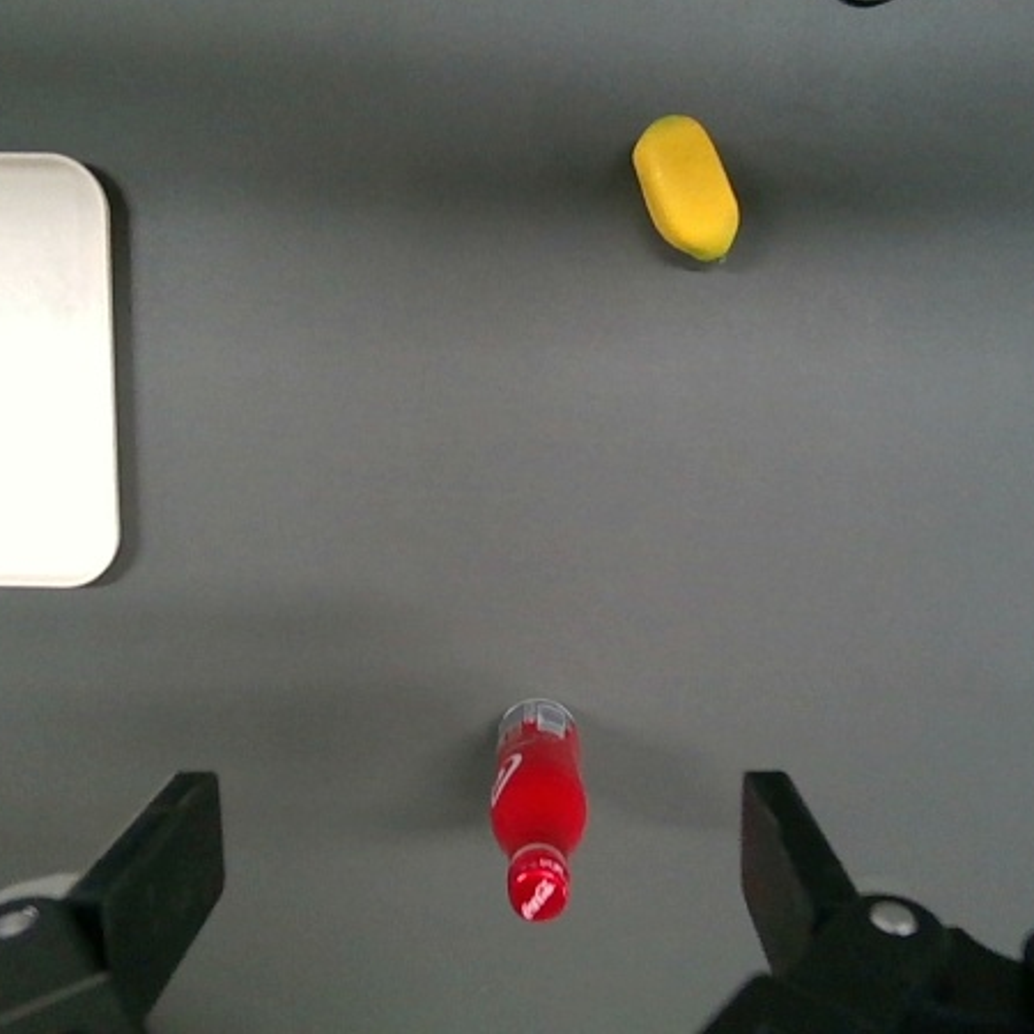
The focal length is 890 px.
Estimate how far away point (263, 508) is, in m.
0.561
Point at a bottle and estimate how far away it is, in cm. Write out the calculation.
Position in the image: (541, 805)
Opposite edges: (492, 809), (584, 809)
Span in pixels = 584 - 492 = 92 px
True span ≈ 4.7 cm
Distance from the camera = focal length × true span / span in pixels = 890 × 4.7 / 92 = 45.5 cm
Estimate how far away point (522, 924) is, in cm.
59.0
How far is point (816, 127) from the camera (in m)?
0.538
